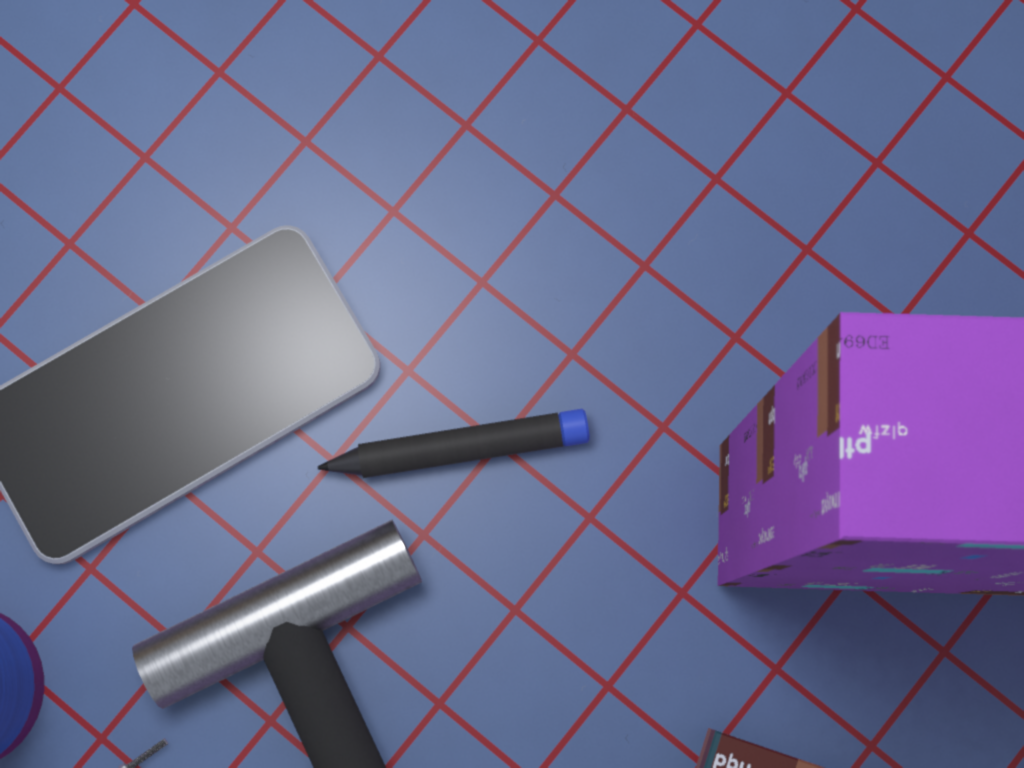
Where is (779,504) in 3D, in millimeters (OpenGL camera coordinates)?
(80, -36, -531)

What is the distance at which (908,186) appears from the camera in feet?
2.37

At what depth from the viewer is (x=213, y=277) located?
2.326 feet

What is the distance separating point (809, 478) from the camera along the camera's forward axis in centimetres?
47.5

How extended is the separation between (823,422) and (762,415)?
0.12 metres

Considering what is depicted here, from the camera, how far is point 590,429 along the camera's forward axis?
2.319 ft

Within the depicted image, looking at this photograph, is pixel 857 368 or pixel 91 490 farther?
pixel 91 490

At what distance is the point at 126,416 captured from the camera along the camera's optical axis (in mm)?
701

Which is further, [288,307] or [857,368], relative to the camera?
[288,307]

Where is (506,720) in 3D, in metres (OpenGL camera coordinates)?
(-0.002, -0.131, -0.690)

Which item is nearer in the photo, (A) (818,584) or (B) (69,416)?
(A) (818,584)

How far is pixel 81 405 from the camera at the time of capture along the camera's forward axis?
2.302 ft

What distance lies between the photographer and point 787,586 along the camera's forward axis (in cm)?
68.1

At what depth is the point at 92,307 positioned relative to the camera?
0.72 meters

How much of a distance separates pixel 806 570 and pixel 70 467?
0.983ft

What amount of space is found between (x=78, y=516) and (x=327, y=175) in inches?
6.65

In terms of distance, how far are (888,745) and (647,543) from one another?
12.1 centimetres
